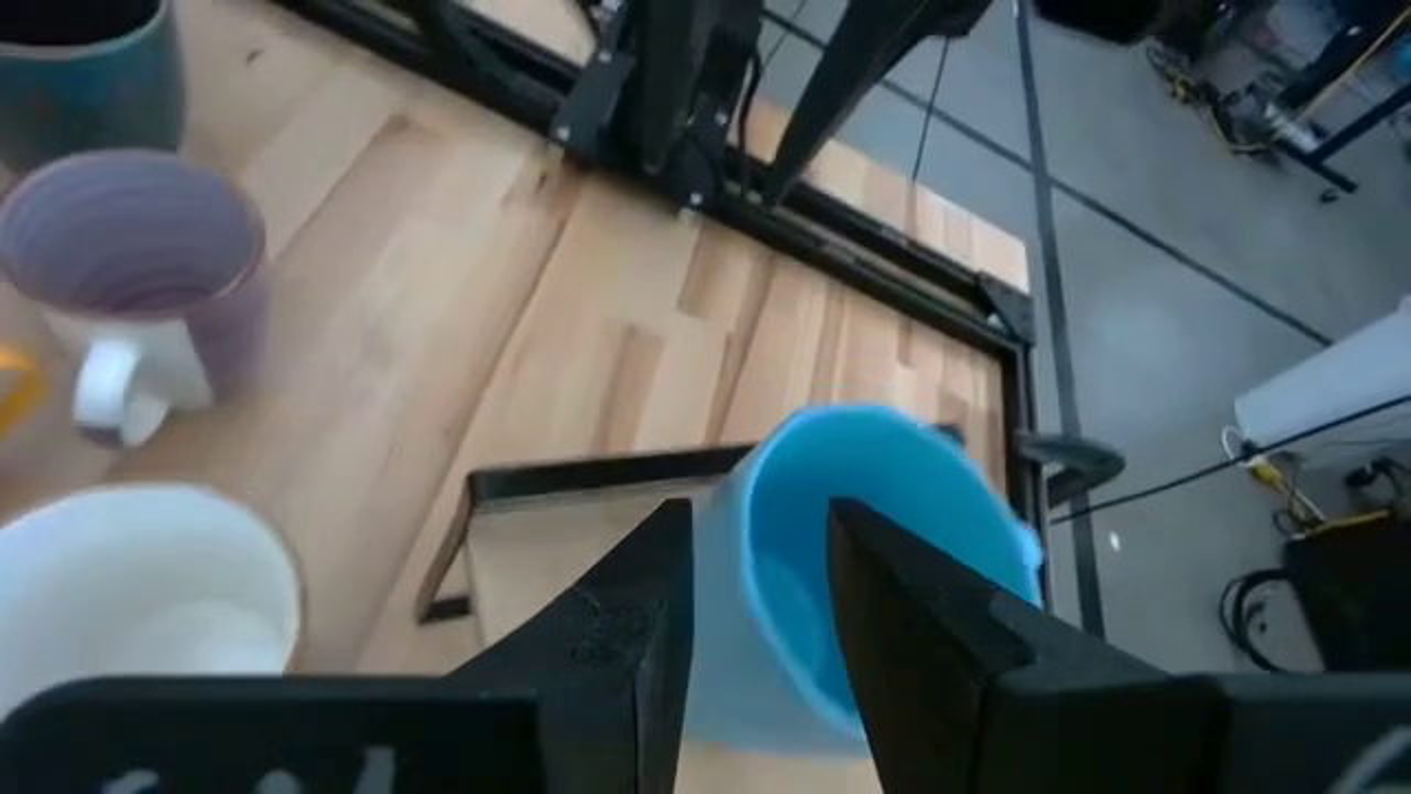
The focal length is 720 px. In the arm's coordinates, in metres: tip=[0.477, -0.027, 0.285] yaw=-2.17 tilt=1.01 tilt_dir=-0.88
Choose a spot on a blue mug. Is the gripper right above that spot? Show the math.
Blue mug: at (91, 51)
Where the gripper would land: (470, 760)
Offset right in the image: about -0.222 m
Offset up in the image: about 0.248 m
Image right, in the arm's axes = (cos(yaw), sin(yaw)) = (cos(-2.17), sin(-2.17)) = (-0.564, -0.826)
Image up, in the arm's axes = (-sin(yaw), cos(yaw)) = (0.826, -0.564)
Move = offset right * image right + offset up * image up = -0.222 * (-0.564, -0.826) + 0.248 * (0.826, -0.564) = (0.330, 0.043) m
New position = tip + move = (0.477, -0.027) + (0.330, 0.043) = (0.807, 0.016) m
Length of the move = sqrt(0.330^2 + 0.043^2) = 0.333 m
Lined up (within 0.02 m)? 0.333 >= 0.02, so no
